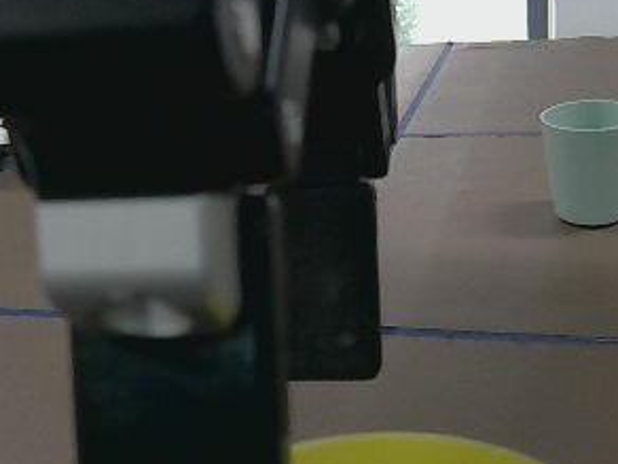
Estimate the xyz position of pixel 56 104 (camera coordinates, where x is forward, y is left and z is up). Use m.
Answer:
(0.094, 0.024, 0.012)

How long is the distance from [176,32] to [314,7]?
0.04 metres

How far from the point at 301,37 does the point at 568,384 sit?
1.630 feet

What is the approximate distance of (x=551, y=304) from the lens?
0.66 meters

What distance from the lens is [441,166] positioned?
914 millimetres

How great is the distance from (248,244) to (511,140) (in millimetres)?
884

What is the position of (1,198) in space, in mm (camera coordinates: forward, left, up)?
(949, 296, 33)

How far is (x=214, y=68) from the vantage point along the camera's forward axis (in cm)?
8.9

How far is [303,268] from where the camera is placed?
0.18 m

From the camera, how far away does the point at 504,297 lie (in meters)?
0.68

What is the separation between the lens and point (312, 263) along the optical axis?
18.0 centimetres

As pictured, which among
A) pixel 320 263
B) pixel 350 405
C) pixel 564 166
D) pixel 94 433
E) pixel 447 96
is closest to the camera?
pixel 94 433

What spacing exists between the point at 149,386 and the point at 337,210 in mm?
75

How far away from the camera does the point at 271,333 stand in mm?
109

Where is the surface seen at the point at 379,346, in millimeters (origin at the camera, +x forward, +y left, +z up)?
(186, -13, -22)

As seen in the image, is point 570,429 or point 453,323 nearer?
point 570,429

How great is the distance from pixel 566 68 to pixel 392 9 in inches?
41.55

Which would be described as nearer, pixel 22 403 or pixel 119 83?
pixel 119 83

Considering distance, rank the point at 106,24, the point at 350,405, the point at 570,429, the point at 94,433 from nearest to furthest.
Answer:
the point at 106,24
the point at 94,433
the point at 570,429
the point at 350,405

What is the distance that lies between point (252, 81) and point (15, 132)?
2.5 cm

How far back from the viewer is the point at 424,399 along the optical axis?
0.57 metres

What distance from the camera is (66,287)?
0.10 m

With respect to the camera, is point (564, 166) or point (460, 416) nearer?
point (460, 416)
